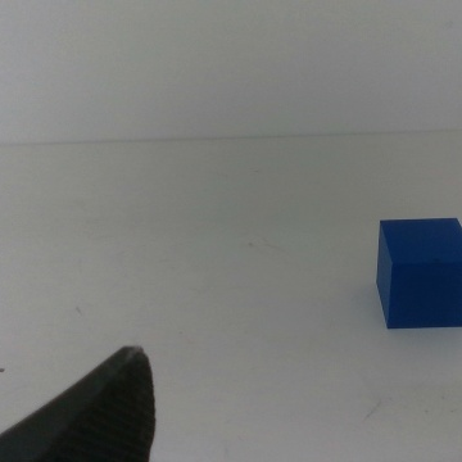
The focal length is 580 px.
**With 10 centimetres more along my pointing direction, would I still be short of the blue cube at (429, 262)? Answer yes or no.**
yes

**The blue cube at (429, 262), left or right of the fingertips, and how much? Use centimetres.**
right: 6.8 centimetres

